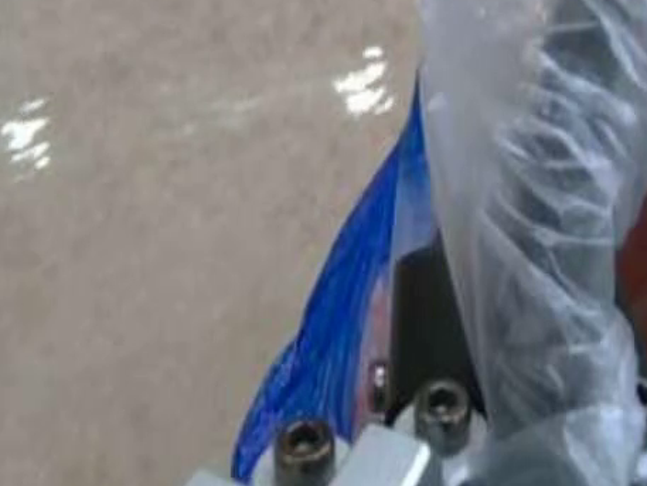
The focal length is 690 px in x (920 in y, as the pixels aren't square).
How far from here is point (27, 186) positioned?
1.500 feet

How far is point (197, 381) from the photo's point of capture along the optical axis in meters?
0.432

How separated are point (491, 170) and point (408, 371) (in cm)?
2.7

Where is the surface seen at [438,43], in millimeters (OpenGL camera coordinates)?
(18, 23, -107)

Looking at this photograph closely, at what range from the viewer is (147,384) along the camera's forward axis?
1.406ft

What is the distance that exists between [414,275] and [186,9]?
0.433 metres

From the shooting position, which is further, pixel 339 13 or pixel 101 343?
pixel 339 13

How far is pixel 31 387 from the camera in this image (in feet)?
1.380

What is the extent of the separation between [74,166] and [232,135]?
0.325 feet

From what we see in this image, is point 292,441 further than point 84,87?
No

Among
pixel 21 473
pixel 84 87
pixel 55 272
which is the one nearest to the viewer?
pixel 21 473

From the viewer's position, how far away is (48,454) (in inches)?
16.14

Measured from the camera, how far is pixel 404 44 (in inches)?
20.84

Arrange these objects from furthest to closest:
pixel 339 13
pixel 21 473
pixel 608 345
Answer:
pixel 339 13, pixel 21 473, pixel 608 345

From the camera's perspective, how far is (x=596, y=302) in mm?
91

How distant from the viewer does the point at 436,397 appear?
0.322ft

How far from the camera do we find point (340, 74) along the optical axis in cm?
51.6

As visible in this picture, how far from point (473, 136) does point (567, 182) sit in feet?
0.049

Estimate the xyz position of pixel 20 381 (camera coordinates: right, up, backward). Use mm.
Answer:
(-167, -59, -420)

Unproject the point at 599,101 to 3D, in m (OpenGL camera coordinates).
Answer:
(0.038, 0.015, -0.091)

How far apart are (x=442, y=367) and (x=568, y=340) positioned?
0.021 meters

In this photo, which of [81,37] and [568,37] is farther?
[81,37]
